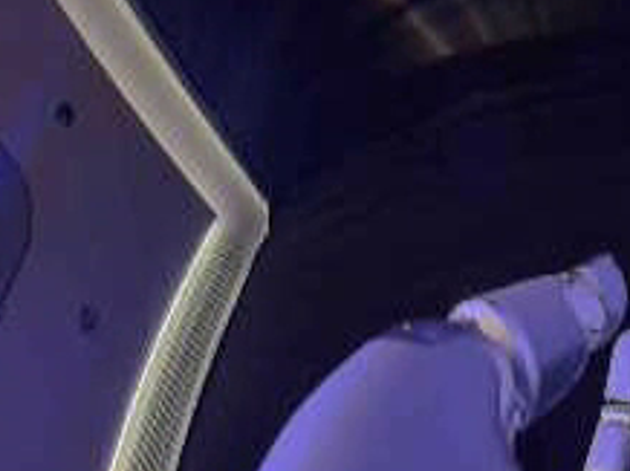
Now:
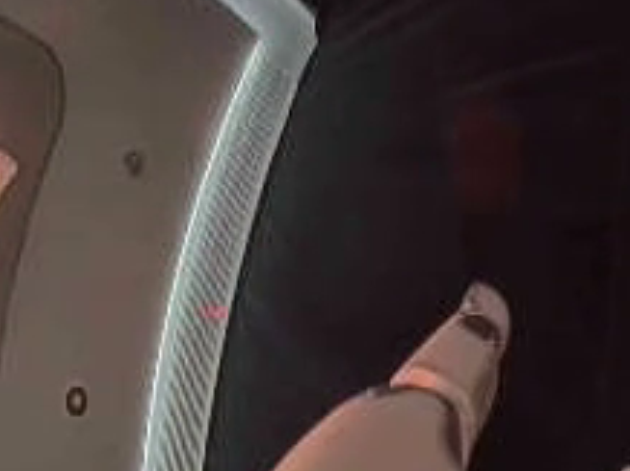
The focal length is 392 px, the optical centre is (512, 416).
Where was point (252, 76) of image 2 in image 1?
[207, 254]
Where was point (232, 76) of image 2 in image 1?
[188, 249]
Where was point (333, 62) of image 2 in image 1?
[284, 250]
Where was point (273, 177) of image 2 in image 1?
[220, 357]
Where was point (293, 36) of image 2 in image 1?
[247, 221]
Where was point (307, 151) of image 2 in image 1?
[255, 337]
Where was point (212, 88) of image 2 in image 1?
[168, 256]
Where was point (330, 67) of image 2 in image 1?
[281, 255]
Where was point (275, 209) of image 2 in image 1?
[222, 389]
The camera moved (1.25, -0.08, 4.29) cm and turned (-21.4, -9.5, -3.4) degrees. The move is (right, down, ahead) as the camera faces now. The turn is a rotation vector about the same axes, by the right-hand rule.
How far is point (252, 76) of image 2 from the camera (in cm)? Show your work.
Match in image 1: (207, 254)
Lens distortion: too large to triangulate
Estimated depth: about 105.2 cm
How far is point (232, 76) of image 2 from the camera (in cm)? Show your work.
Match in image 1: (188, 249)
Lens distortion: too large to triangulate
Estimated depth: about 101.2 cm
